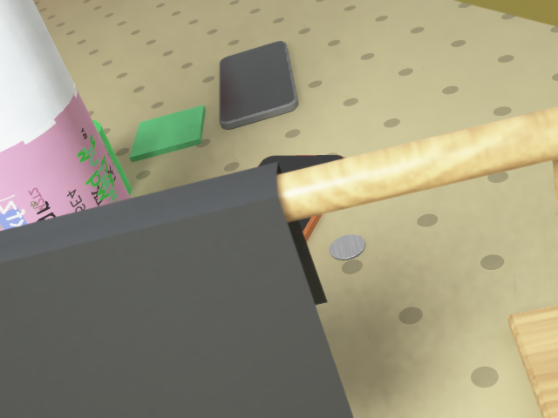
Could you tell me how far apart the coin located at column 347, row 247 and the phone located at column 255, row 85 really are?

Around 25.8 centimeters.

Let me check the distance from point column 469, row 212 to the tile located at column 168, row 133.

Around 29.5 centimeters.

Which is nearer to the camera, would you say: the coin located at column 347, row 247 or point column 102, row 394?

Point column 102, row 394.

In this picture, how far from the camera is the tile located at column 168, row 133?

Around 63.9 centimeters.

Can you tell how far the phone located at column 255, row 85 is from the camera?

Around 65.9 centimeters.

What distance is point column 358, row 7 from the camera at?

Around 76.2 centimeters.

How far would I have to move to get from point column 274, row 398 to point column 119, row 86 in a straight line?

Around 57.9 centimeters.

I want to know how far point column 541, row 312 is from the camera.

Around 35.2 centimeters.

